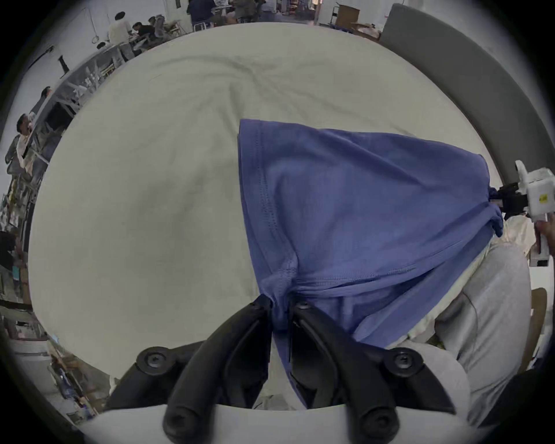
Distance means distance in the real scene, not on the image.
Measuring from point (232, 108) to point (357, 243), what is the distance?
0.204m

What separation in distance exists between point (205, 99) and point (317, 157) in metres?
0.174

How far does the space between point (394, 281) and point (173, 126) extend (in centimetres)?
30.6

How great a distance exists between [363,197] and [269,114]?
0.452ft

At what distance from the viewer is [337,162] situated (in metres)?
0.135

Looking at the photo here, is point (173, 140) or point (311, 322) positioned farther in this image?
point (173, 140)

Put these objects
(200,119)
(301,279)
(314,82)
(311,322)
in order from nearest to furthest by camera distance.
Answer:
(311,322) < (301,279) < (200,119) < (314,82)

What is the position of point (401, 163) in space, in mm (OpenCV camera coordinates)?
(137, -66, 142)

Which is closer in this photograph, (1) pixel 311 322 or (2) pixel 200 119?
(1) pixel 311 322

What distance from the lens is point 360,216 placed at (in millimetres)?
139

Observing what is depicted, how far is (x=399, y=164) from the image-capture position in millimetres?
142

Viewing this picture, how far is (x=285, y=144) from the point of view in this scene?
0.133 meters

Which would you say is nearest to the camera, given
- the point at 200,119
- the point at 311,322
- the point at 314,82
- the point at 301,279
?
the point at 311,322

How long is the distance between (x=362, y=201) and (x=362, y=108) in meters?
0.155

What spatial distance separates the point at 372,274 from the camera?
132 mm

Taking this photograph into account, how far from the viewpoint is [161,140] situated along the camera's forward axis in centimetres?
15.0

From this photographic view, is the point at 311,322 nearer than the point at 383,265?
Yes

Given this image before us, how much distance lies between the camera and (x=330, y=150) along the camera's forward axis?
13.3 cm

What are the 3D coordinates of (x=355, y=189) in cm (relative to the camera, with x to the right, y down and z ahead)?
(7.2, -3.0, 13.8)

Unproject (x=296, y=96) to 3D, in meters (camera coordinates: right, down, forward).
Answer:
(0.024, -0.165, 0.175)

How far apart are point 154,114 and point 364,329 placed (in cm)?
37.7

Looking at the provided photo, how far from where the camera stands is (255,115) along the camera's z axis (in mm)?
164

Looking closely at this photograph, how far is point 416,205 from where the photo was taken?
0.139 meters
